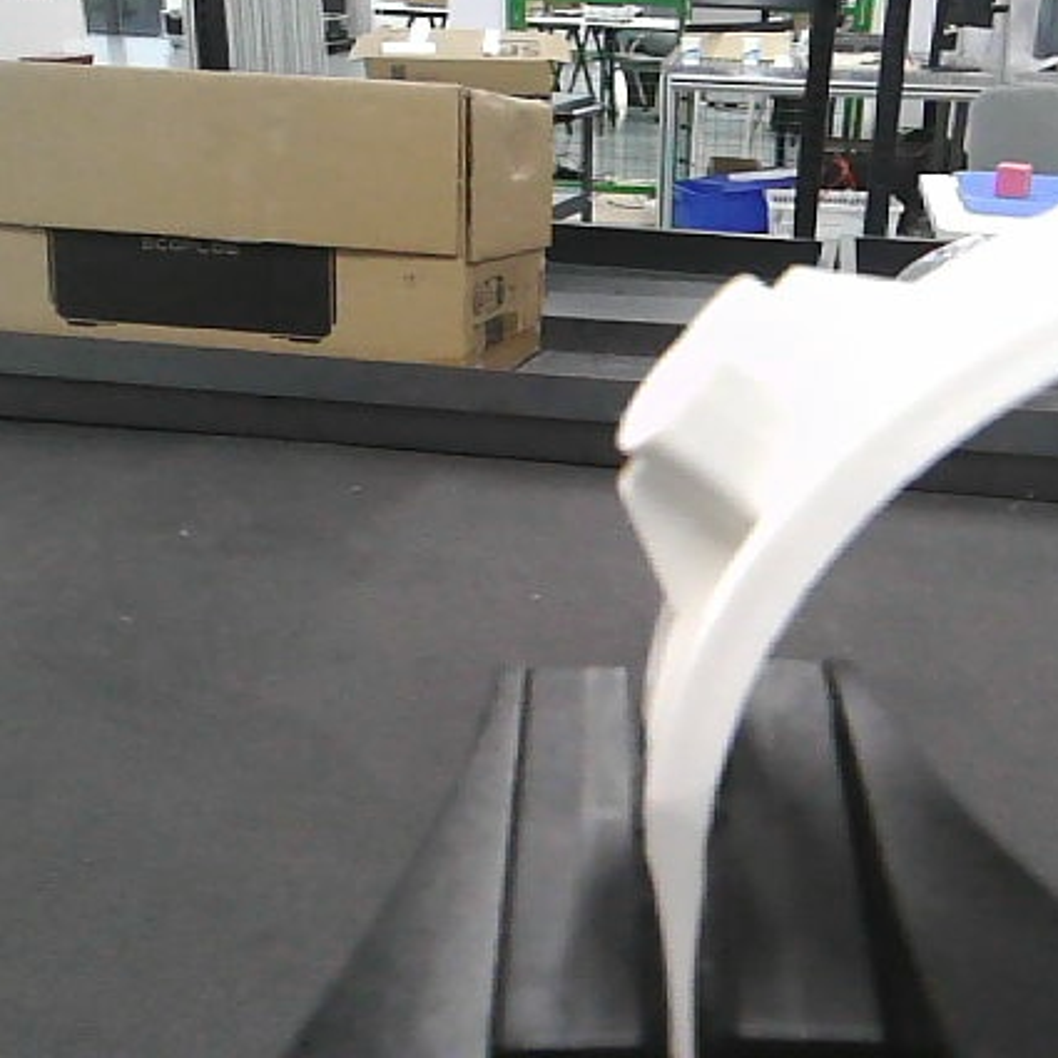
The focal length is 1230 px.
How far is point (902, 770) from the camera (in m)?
0.09
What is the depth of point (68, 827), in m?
0.59
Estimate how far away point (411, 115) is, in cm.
95.0
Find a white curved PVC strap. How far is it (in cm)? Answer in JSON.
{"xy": [815, 392], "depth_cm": 8.7}
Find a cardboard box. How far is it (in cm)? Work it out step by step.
Position in the image: (329, 217)
Opposite edges: (219, 344), (234, 76)
Size in pixels = √((234 − 219)² + (344 − 76)²) = 268 px
Physical size ≈ 21.8 cm
Distance from the camera = focal length × physical size / size in pixels = 1230 × 21.8 / 268 = 100.1 cm
